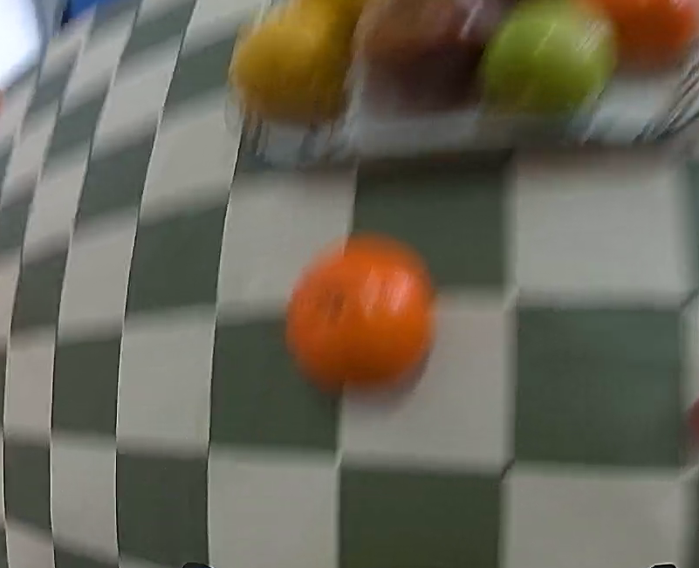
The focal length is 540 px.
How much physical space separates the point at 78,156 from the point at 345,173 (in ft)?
0.852

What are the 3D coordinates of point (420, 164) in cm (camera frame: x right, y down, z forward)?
(3.3, -6.1, 26.5)

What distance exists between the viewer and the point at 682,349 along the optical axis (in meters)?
0.191

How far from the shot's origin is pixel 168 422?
0.949 ft

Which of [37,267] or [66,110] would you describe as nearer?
[37,267]

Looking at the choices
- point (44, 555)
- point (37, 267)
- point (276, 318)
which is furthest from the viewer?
point (37, 267)

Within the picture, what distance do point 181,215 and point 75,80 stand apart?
10.34 inches

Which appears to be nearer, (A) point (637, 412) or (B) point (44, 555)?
(A) point (637, 412)

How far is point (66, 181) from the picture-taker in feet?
1.318

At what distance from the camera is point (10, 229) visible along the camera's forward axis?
0.432 meters

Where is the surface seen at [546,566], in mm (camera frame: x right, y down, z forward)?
(81, 115, 189)

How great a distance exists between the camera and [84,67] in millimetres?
450

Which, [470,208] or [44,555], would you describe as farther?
[44,555]

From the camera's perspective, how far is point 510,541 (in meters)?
0.199

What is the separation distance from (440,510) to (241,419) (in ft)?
0.372

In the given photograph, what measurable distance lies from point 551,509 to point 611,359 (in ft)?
0.222

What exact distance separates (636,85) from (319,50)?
150mm

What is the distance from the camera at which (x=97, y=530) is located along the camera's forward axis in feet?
0.976

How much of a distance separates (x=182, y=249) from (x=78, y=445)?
0.485 feet

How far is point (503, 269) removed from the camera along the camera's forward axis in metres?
0.233

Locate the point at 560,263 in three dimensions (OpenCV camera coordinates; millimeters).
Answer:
(91, -12, 223)

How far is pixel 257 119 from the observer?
266 mm

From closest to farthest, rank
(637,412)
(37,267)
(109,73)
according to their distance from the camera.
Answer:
(637,412) → (37,267) → (109,73)
